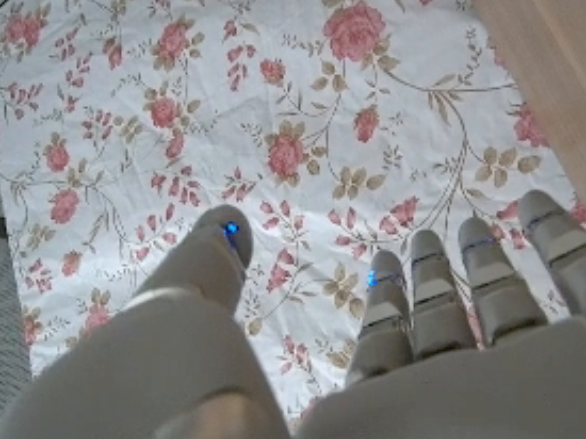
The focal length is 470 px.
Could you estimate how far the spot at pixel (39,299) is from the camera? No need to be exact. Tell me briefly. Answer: The estimated depth of the spot at pixel (39,299) from the camera is 81 cm.
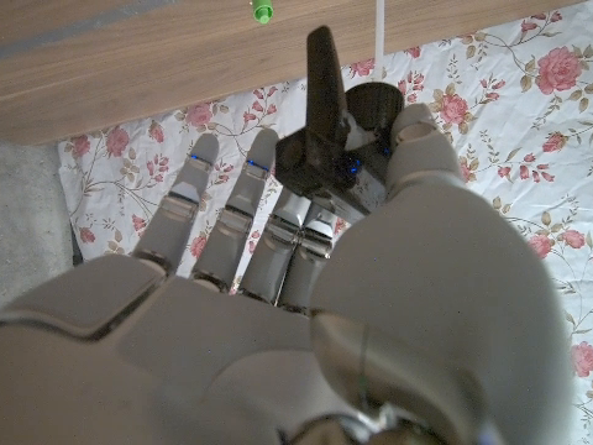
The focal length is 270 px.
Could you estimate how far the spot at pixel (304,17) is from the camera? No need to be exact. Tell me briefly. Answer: The estimated depth of the spot at pixel (304,17) from the camera is 44 cm.
